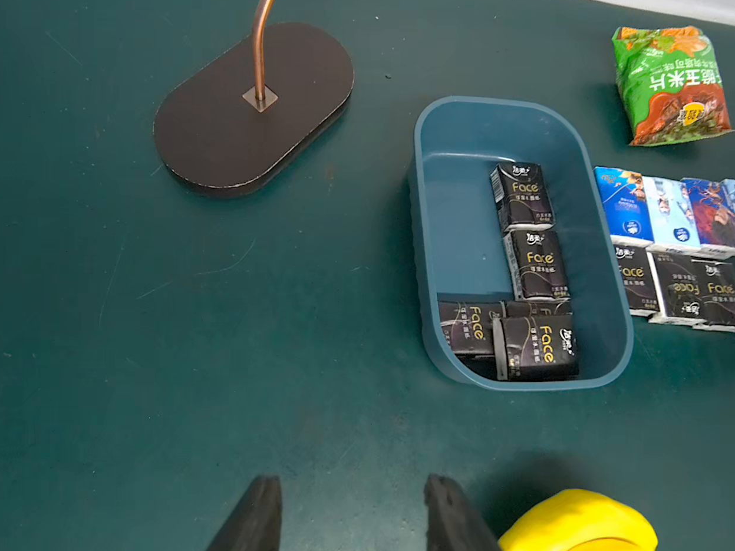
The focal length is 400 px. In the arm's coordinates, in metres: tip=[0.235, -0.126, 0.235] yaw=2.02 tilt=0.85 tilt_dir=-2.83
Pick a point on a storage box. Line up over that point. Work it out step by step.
Storage box: at (457, 210)
Where the gripper would land: (311, 463)
Offset right in the picture ≈ 0.134 m
Offset up in the picture ≈ 0.212 m
Picture right, in the arm's axes = (cos(yaw), sin(yaw)) = (cos(2.02), sin(2.02)) = (-0.434, 0.901)
Picture up, in the arm's axes = (-sin(yaw), cos(yaw)) = (-0.901, -0.434)
Move = offset right · picture right + offset up · picture up = 0.134 · (-0.434, 0.901) + 0.212 · (-0.901, -0.434) = (-0.249, 0.029) m
New position = tip + move = (0.235, -0.126) + (-0.249, 0.029) = (-0.014, -0.097) m
Length of the move = √((-0.249)² + 0.029²) = 0.251 m
Lined up before moving (within 0.02 m)? 0.251 ≥ 0.02, so no
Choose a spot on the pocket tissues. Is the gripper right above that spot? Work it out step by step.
Pocket tissues: at (524, 198)
Where the gripper would land: (311, 463)
Offset right in the picture ≈ 0.193 m
Offset up in the picture ≈ 0.217 m
Picture right, in the arm's axes = (cos(yaw), sin(yaw)) = (cos(2.02), sin(2.02)) = (-0.434, 0.901)
Picture up, in the arm's axes = (-sin(yaw), cos(yaw)) = (-0.901, -0.434)
Move = offset right · picture right + offset up · picture up = 0.193 · (-0.434, 0.901) + 0.217 · (-0.901, -0.434) = (-0.279, 0.080) m
New position = tip + move = (0.235, -0.126) + (-0.279, 0.080) = (-0.044, -0.046) m
Length of the move = √((-0.279)² + 0.080²) = 0.290 m
Lined up (within 0.02 m)? 0.290 ≥ 0.02, so no
